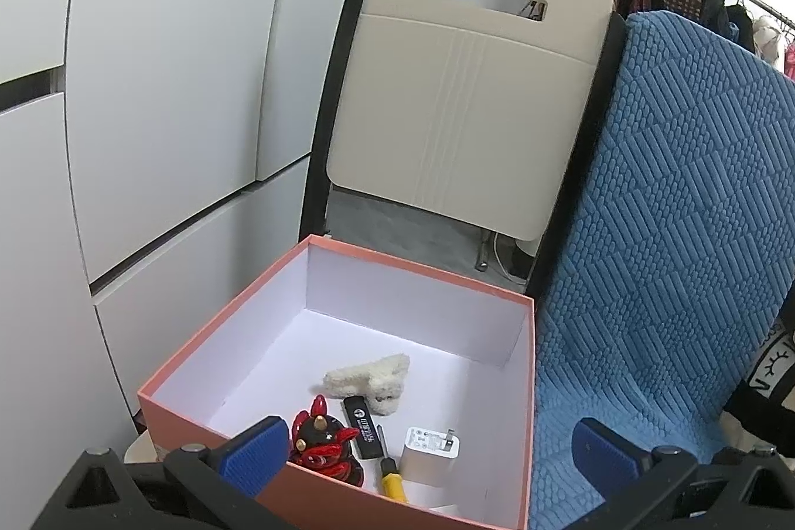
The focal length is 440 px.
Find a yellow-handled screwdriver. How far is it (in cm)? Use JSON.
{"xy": [392, 479], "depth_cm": 40.7}
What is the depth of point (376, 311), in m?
0.609
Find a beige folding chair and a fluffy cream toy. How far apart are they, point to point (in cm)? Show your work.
Beige folding chair: at (462, 98), depth ≈ 48.4 cm
Fluffy cream toy: at (368, 382), depth ≈ 49.2 cm
Difference in the image plane ≈ 35.5 cm
Depth difference = 49.2 - 48.4 = 0.8 cm
Straight-line distance = √(difference in the image plane² + depth difference²) = √(35.5² + 0.8²) = 35.5 cm
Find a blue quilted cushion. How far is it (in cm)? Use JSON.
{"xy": [667, 280], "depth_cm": 52.7}
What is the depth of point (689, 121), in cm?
43.1
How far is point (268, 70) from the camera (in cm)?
56.1
